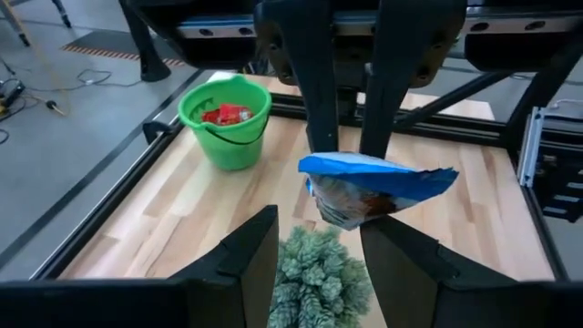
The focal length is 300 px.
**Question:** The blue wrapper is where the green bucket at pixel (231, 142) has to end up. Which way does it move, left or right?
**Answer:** Right.

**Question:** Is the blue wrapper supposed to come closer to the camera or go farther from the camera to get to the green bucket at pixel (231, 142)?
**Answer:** Farther.

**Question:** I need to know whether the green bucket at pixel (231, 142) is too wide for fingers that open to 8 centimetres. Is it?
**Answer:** Yes.

